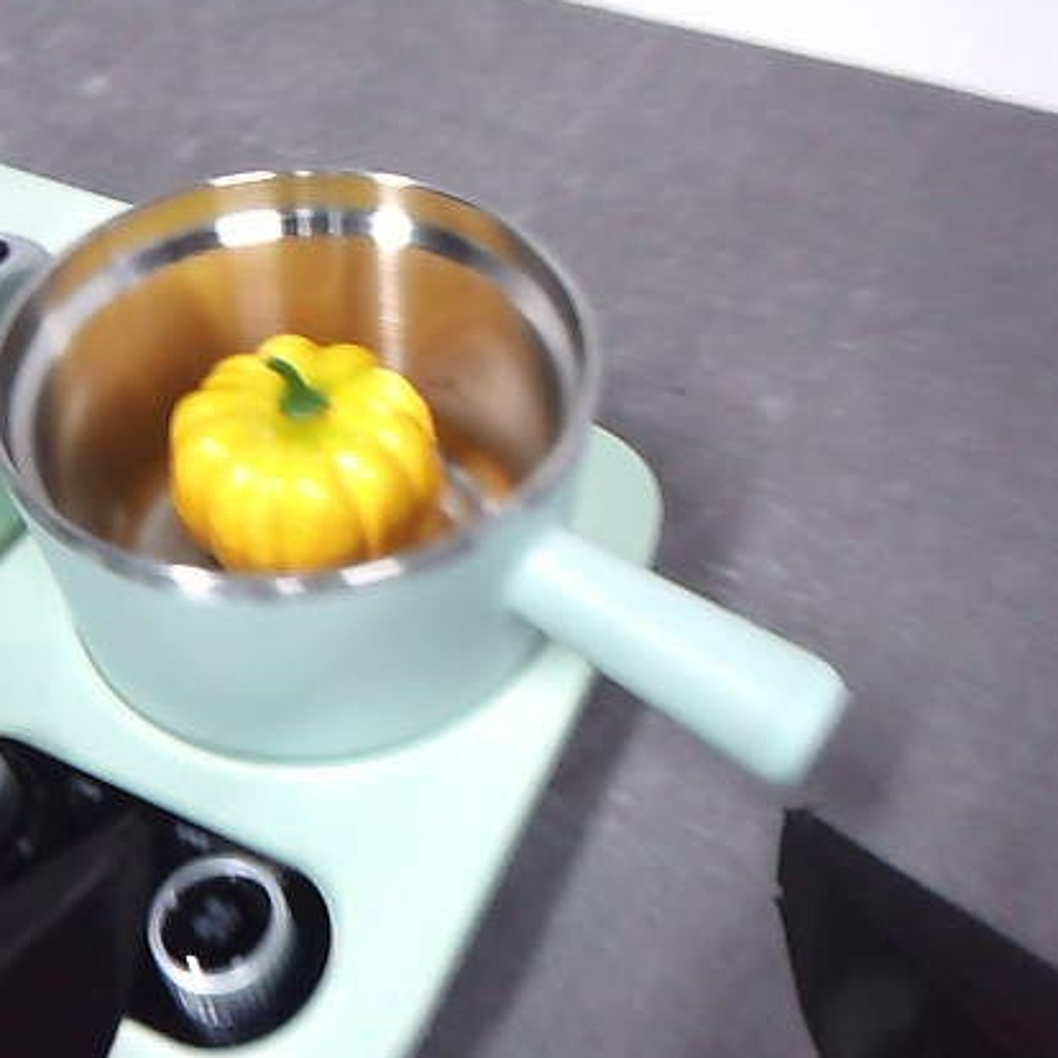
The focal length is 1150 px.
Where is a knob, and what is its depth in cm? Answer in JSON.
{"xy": [221, 918], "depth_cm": 27.5}
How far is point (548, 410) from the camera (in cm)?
31.4
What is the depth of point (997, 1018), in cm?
8.1
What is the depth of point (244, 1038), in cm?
27.4
